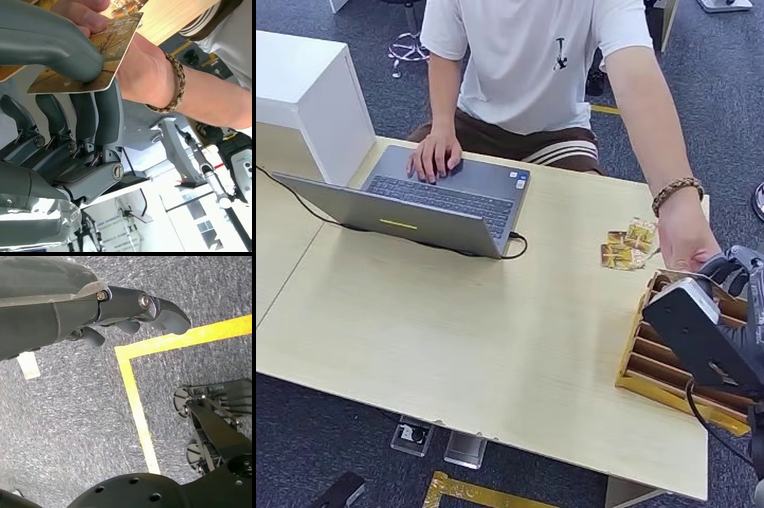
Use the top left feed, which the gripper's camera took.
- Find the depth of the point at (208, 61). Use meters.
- About 2.449 meters
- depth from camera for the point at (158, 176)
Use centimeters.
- About 548.3 centimeters
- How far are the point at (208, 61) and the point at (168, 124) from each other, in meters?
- About 0.941 meters
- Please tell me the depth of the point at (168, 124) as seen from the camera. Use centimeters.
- About 306.6 centimeters
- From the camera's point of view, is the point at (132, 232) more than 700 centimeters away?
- Nope
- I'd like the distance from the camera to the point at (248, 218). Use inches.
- About 182.6 inches
